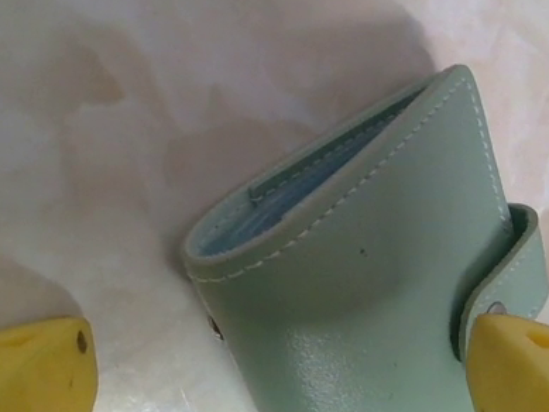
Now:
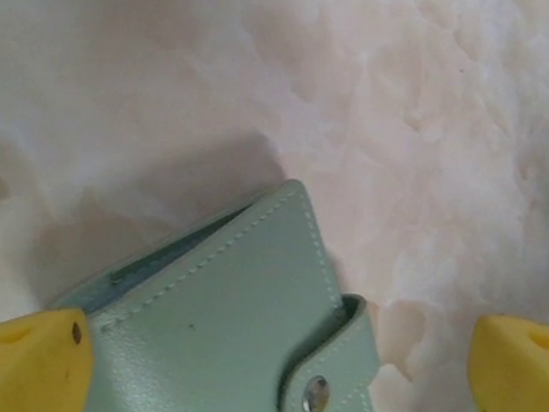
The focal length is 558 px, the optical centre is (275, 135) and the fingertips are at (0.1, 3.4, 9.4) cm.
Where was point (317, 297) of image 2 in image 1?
[487, 209]
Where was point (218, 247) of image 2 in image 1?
[387, 152]
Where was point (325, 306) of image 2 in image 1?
[494, 220]
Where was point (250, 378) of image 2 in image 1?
[422, 309]
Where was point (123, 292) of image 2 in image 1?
[280, 213]
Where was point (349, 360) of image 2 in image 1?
[524, 281]
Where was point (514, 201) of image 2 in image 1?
out of view
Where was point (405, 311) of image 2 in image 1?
out of view
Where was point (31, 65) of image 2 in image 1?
out of view
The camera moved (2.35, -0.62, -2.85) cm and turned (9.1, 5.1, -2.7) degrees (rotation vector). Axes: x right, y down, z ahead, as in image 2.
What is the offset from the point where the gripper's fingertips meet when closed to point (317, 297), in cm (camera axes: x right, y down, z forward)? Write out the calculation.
Match in image 1: (487, 209)
Lens distortion: small
Without the rotation = (487, 209) rotated by (-9.1, -5.1, 2.7) degrees = (432, 307)
Parallax in x = 432 - 317 = 115 px
Pixels from centre = 432 - 275 = 157 px
Depth = (focal length * move right - pixels from centre * move ahead) / parallax = (558 * 2.35 - 157 * (-2.85)) / 115 = (1311.3 - (-447.45)) / 115 = 1758.75 / 115 = 15.3 cm
Right of the camera = (x - centre x) * depth / focal length = (317 - 275) * 15.3 / 558 = 1.2 cm
Down from the camera = (y - centre y) * depth / focal length = (297 - 135) * 15.3 / 558 = 4.4 cm
From the fingertips = (right, down, depth) - fingertips = (1.2, 4.4, 15.3) - (0.1, 3.4, 9.4) = (1.1, 1.0, 5.9) cm
Between the fingers? no
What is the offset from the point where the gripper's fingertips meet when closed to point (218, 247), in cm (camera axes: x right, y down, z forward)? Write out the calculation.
Match in image 1: (387, 152)
Lens distortion: small
Without the rotation = (387, 152) rotated by (-9.1, -5.1, 2.7) degrees = (335, 245)
Parallax in x = 335 - 218 = 117 px
Pixels from centre = 335 - 275 = 60 px
Depth = (focal length * move right - pixels from centre * move ahead) / parallax = (558 * 2.35 - 60 * (-2.85)) / 117 = (1311.3 - (-171)) / 117 = 1482.3 / 117 = 12.7 cm
Right of the camera = (x - centre x) * depth / focal length = (218 - 275) * 12.7 / 558 = -1.3 cm
Down from the camera = (y - centre y) * depth / focal length = (247 - 135) * 12.7 / 558 = 2.5 cm
From the fingertips = (right, down, depth) - fingertips = (-1.3, 2.5, 12.7) - (0.1, 3.4, 9.4) = (-1.4, -0.9, 3.3) cm
Between the fingers? no
